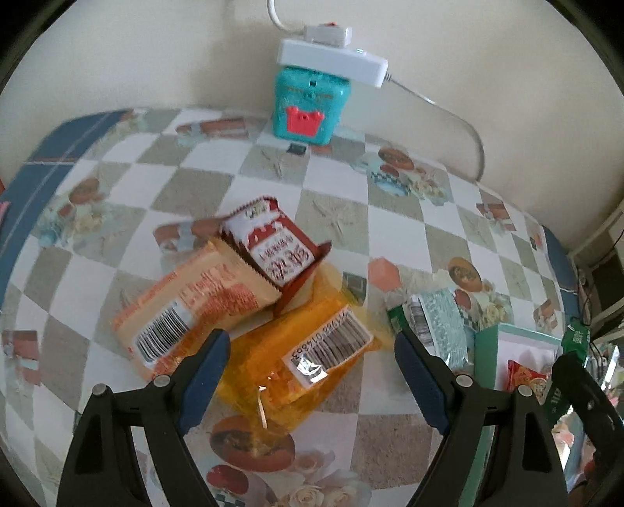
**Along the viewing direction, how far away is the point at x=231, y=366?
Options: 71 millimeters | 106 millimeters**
106 millimeters

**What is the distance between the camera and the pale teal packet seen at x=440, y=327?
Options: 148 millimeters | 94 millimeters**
148 millimeters

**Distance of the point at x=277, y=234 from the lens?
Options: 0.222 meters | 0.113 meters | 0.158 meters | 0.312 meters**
0.158 meters

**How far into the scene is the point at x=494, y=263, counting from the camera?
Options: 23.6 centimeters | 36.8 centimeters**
23.6 centimeters

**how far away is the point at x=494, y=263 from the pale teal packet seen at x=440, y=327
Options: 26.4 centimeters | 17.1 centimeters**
17.1 centimeters

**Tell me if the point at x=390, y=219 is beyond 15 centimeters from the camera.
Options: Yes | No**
Yes

